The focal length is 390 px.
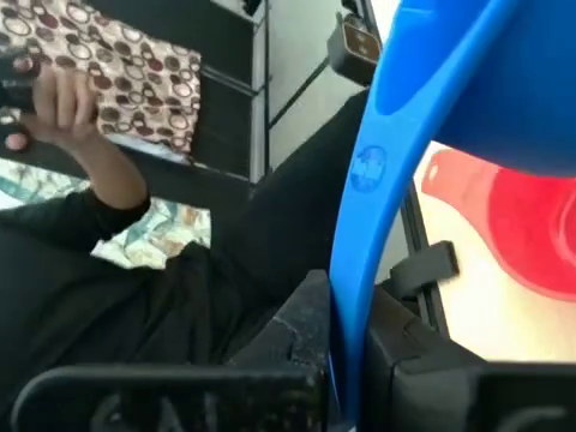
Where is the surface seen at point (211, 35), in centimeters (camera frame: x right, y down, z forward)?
(-57.8, -136.9, 294.3)

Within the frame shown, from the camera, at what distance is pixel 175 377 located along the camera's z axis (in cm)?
3.5

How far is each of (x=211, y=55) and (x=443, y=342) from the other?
3092 mm

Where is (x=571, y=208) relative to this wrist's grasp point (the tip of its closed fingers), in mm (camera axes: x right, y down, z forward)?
(142, -23, 98)

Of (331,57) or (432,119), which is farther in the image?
(331,57)

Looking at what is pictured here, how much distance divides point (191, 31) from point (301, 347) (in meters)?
3.160

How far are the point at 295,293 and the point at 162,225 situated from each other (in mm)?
2147

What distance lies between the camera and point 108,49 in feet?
7.776

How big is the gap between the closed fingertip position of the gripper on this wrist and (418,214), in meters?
0.217

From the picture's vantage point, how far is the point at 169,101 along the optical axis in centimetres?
247.5

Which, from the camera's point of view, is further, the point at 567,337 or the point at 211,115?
the point at 211,115

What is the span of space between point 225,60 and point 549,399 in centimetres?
315.6

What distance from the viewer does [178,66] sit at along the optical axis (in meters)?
2.626

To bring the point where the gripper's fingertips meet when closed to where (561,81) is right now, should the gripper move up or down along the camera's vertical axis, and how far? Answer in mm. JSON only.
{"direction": "up", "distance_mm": 45}

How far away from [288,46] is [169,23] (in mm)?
863

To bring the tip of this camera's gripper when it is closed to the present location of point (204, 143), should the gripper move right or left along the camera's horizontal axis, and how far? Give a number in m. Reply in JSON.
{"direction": "left", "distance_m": 0.553}

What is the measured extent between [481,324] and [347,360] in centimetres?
19.8

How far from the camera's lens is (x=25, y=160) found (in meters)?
1.853

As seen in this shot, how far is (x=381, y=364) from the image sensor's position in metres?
0.063

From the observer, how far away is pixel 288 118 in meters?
2.404

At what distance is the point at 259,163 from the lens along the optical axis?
2.610m

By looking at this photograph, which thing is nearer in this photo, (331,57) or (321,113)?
(331,57)

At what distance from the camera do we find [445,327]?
26.1 cm

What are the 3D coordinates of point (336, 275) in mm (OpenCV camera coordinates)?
(11, 14, 89)

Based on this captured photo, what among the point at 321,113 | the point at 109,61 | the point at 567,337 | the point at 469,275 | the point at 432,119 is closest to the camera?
the point at 432,119

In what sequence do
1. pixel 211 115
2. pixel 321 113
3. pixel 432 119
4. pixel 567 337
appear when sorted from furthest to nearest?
1. pixel 211 115
2. pixel 321 113
3. pixel 567 337
4. pixel 432 119

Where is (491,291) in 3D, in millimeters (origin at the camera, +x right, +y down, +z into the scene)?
(126, 47, 239)
